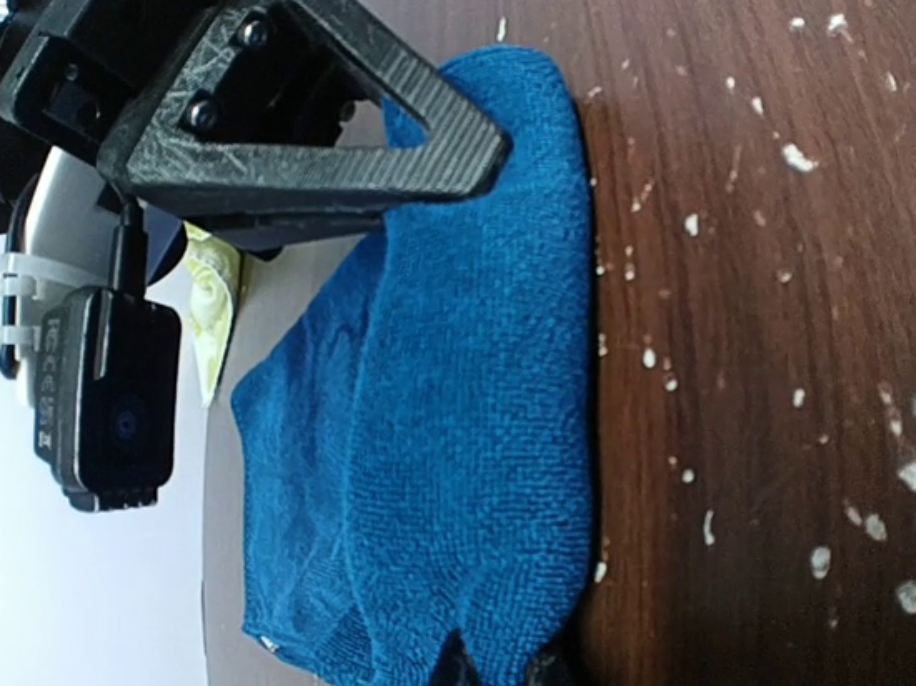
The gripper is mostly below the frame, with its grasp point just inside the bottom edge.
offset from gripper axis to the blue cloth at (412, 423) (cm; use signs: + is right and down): (-1.5, -4.0)
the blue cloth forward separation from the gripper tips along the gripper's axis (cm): 1.6
